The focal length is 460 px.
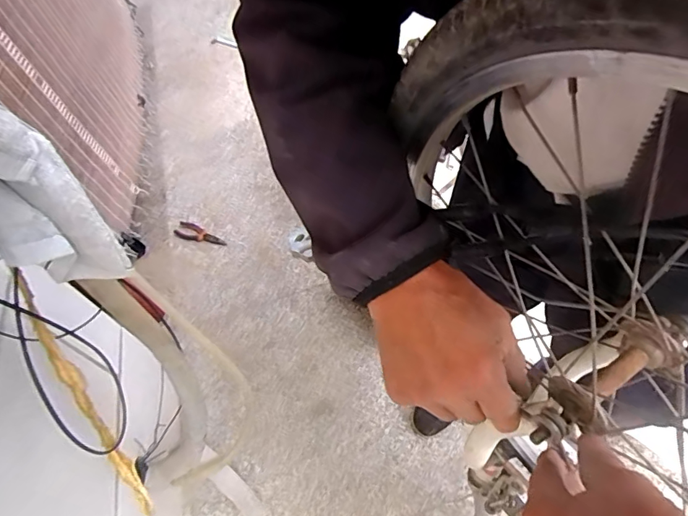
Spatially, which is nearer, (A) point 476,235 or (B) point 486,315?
(B) point 486,315

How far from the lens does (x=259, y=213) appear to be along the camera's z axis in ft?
5.01

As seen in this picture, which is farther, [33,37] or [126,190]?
[126,190]

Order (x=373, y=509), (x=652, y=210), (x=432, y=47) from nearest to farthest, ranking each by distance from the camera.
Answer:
(x=652, y=210) → (x=432, y=47) → (x=373, y=509)

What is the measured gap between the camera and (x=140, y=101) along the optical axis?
1.82 metres

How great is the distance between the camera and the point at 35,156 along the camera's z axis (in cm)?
43.1

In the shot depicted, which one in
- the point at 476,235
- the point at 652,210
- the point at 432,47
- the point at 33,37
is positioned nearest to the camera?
the point at 652,210

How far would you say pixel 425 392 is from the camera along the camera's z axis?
0.28 m

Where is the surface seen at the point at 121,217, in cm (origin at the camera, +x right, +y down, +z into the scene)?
(-70.5, -12.8, 147.1)

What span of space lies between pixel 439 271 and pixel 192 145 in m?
1.67

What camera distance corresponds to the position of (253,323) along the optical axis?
1.28m

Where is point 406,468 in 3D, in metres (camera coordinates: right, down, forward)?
(0.140, 0.471, 1.022)

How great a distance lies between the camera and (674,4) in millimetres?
139

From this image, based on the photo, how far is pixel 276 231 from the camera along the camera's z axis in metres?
1.48

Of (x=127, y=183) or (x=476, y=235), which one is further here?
(x=127, y=183)

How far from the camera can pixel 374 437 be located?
1069mm

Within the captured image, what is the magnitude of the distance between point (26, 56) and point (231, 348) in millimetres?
890

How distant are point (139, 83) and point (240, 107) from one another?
424 millimetres

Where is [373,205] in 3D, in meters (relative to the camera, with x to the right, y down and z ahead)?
(0.018, -0.033, 0.285)

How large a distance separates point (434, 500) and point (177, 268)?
3.174ft

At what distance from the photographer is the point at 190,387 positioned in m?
0.80

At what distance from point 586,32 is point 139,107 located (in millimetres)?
1909

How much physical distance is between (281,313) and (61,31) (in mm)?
1100
